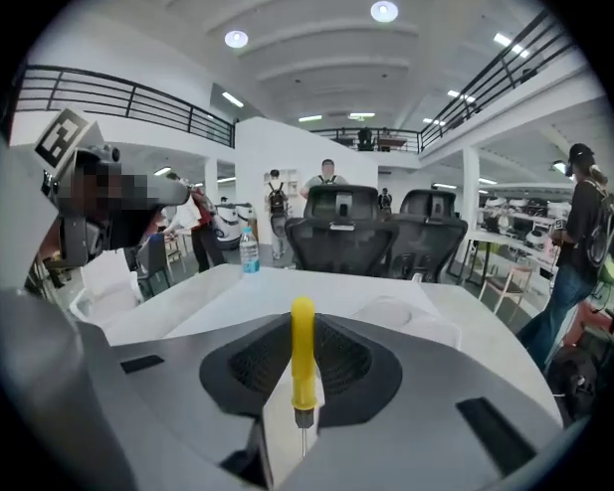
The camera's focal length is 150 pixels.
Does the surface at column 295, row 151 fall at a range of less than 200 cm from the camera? No.
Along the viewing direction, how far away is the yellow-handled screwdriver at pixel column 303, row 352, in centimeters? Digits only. 10
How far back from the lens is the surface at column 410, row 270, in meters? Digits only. 0.86
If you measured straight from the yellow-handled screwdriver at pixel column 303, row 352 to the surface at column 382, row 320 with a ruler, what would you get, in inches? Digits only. 9
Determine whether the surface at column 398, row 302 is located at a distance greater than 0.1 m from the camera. Yes.
